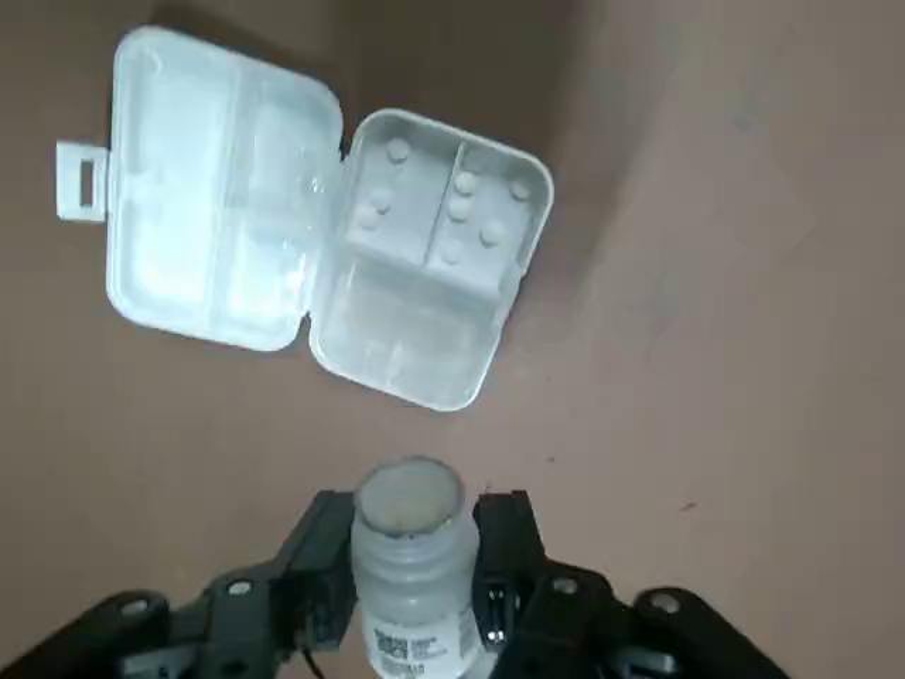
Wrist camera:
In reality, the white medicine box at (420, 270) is 10.7 cm wide.
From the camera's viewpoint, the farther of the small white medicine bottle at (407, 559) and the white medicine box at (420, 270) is the white medicine box.
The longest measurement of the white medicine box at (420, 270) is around 16.2 cm.
